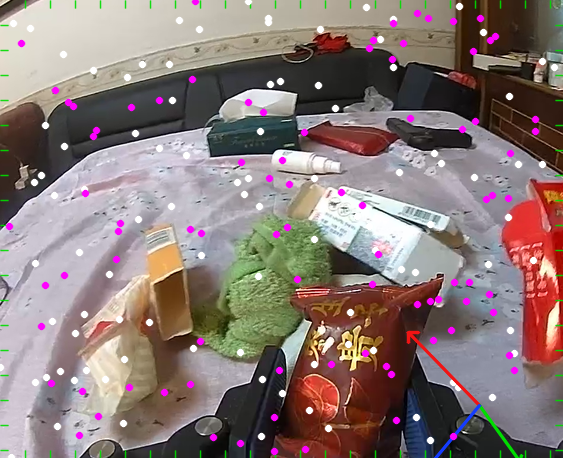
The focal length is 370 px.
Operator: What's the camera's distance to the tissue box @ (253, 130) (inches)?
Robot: about 21.8 in
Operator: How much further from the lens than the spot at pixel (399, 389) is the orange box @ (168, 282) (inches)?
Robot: about 5.1 in
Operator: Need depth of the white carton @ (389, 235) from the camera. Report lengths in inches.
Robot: about 8.3 in
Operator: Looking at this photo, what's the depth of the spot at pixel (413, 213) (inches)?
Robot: about 10.9 in
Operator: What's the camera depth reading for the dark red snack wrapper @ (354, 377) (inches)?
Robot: about 3.4 in
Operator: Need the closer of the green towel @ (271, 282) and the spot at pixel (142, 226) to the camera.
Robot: the green towel @ (271, 282)
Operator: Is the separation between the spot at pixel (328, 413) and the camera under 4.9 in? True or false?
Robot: true
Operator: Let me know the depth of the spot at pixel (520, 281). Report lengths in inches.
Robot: about 9.8 in
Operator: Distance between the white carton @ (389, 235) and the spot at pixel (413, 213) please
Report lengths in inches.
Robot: about 3.2 in
